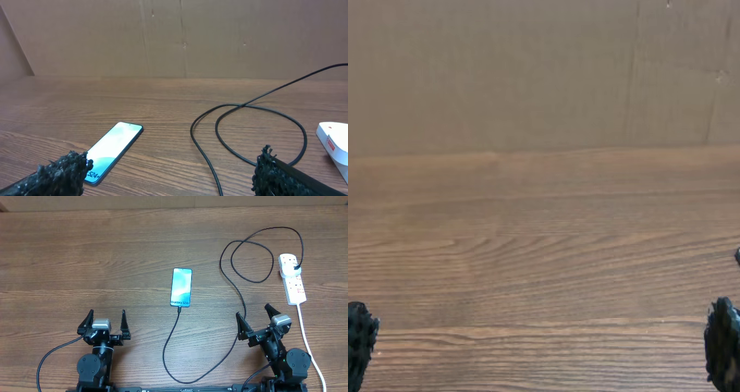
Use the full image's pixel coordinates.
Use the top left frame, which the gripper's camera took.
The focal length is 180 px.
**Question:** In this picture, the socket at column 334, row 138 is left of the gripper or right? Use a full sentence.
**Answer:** To line up with the socket at column 334, row 138, the gripper must shift right.

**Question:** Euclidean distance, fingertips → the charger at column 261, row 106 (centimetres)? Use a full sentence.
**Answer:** The gap between the jaw tips and the charger at column 261, row 106 is about 41.2 cm.

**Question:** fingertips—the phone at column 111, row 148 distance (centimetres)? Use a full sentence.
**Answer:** The distance from the fingertips to the phone at column 111, row 148 is 30.1 cm.

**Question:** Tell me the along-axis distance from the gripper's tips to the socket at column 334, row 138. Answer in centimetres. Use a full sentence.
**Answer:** To be level with the socket at column 334, row 138, the gripper must still advance 14.0 cm.

